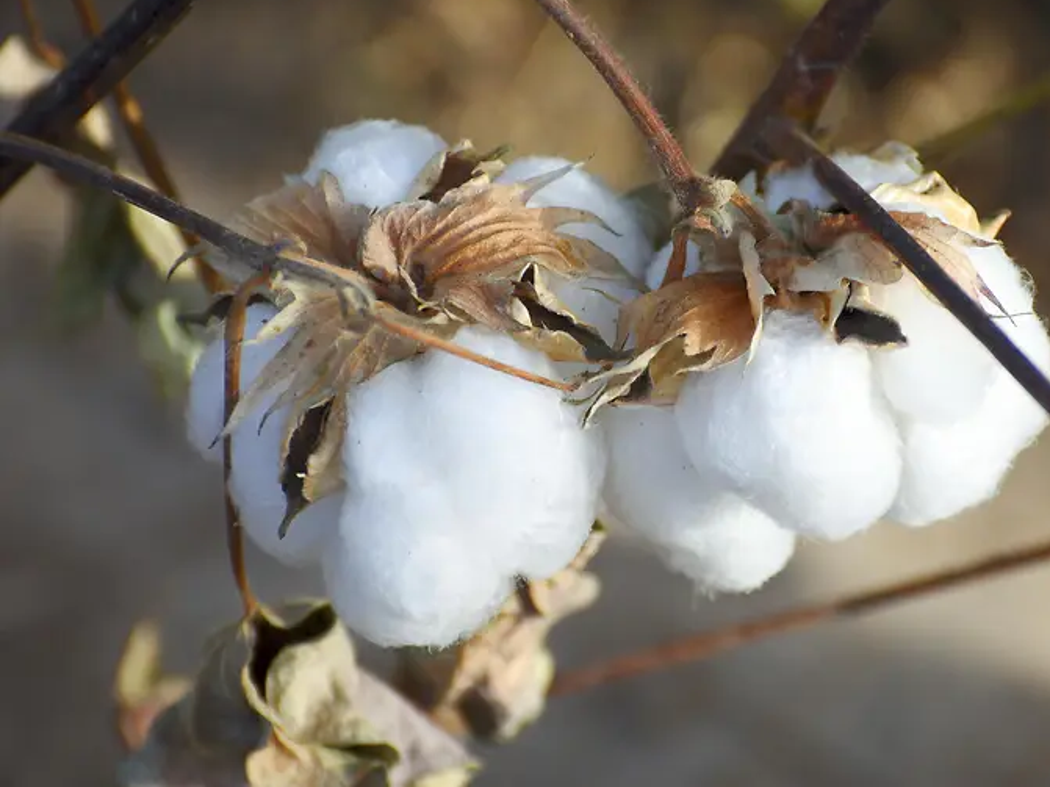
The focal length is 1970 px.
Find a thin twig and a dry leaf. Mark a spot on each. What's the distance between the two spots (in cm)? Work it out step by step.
Thin twig: pixel (229, 407), depth ~ 28.8 cm
Dry leaf: pixel (503, 659), depth ~ 36.5 cm
Offset in the image plane ~ 6.0 cm
Depth offset = 36.5 - 28.8 = 7.7 cm
Straight-line distance = sqrt(offset in the image plane**2 + depth offset**2) = sqrt(6.0**2 + 7.7**2) = 9.8 cm
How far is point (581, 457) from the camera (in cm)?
28.9
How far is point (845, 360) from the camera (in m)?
0.285
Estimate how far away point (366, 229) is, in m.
0.287
